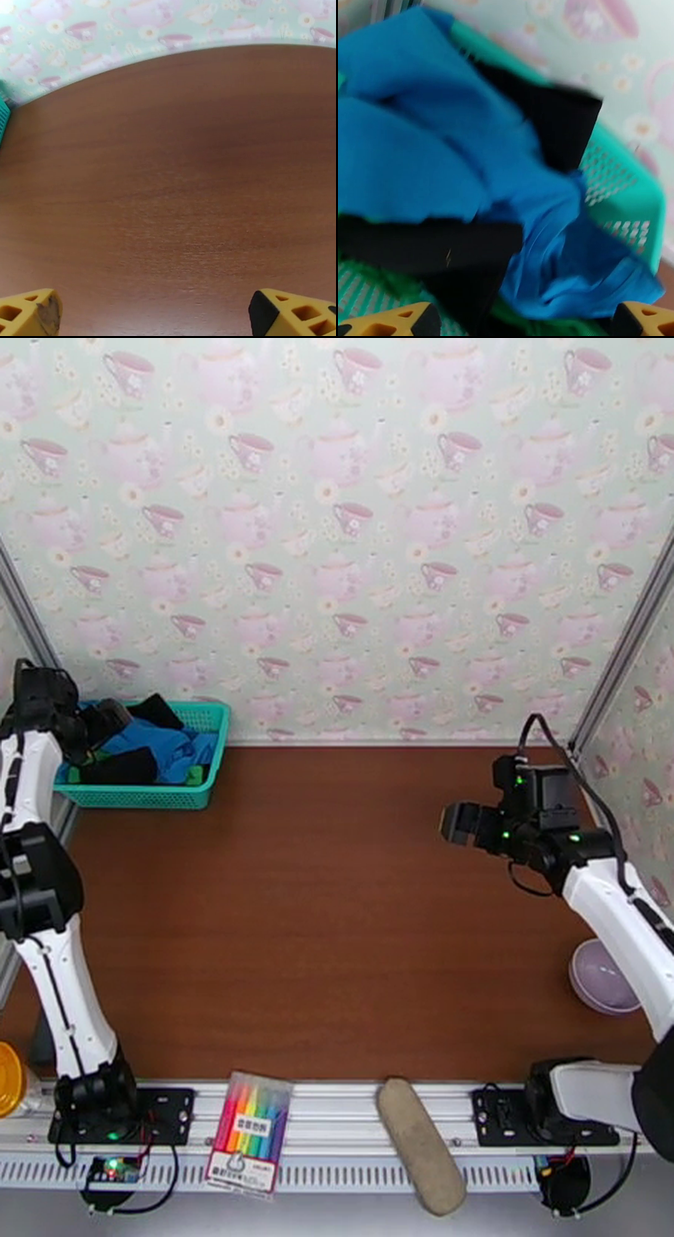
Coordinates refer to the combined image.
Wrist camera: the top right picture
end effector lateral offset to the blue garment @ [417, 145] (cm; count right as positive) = -7
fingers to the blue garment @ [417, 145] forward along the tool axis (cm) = 7
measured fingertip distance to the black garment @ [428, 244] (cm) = 10
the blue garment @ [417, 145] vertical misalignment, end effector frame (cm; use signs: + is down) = -4
